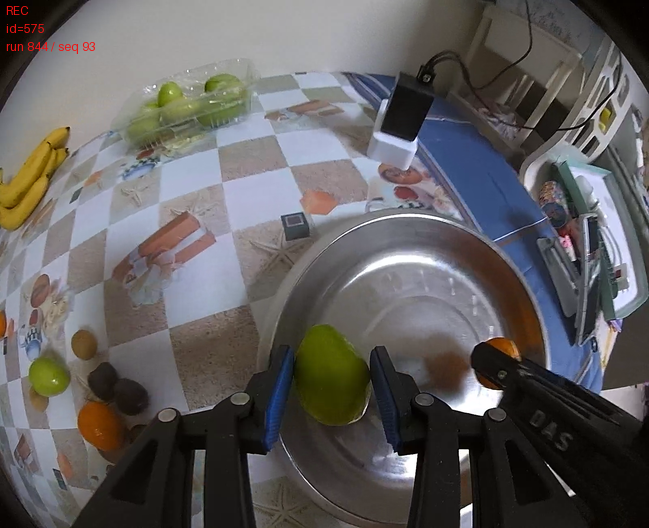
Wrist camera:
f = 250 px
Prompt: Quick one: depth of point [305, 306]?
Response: 16.3 cm

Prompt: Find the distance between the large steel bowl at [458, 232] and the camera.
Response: 18.7 cm

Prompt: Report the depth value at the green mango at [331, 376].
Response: 11.2 cm

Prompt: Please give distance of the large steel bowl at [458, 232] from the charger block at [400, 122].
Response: 12.4 cm

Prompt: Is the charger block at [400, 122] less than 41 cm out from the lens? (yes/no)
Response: yes

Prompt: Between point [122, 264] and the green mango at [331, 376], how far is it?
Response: 20.1 cm

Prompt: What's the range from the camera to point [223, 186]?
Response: 20.5 cm

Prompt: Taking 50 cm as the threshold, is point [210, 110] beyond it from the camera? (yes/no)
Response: no

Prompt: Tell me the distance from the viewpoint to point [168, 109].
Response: 18.0 cm

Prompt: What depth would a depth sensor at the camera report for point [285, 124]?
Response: 25.0 cm

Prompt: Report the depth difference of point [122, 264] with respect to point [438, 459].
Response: 11.4 cm

